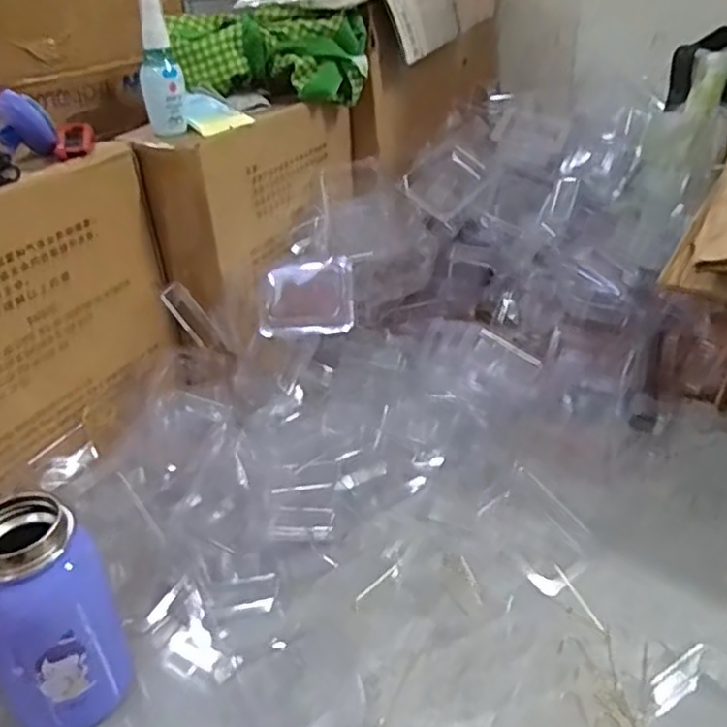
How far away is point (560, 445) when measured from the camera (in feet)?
2.077

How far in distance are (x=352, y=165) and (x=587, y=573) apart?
548mm

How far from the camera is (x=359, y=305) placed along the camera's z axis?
75.7 cm

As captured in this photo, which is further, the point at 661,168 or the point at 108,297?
the point at 661,168

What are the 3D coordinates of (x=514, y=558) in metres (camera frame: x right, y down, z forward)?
(0.113, 0.147, 0.535)

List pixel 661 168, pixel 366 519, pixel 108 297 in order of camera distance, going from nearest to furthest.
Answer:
pixel 366 519 < pixel 108 297 < pixel 661 168

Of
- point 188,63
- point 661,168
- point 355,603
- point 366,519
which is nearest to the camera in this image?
point 355,603

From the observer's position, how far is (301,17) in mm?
725

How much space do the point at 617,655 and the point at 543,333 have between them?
35.6 cm

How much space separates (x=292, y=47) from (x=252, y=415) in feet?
1.298

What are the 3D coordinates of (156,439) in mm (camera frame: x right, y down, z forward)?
(-184, 67, 610)

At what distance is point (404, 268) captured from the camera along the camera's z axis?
767mm

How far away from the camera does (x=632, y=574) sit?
1.702ft

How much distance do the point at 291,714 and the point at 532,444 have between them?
0.316m

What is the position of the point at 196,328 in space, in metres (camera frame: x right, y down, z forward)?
(-0.164, -0.035, 0.670)

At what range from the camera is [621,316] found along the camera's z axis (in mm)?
738

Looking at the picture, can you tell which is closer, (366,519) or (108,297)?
(366,519)

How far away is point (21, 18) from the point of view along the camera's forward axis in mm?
732

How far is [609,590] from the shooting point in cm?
50.6

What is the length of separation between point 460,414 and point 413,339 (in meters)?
0.147

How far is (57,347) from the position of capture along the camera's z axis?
0.593m

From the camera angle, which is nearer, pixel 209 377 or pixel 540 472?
pixel 540 472

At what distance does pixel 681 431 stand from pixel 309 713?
413 millimetres
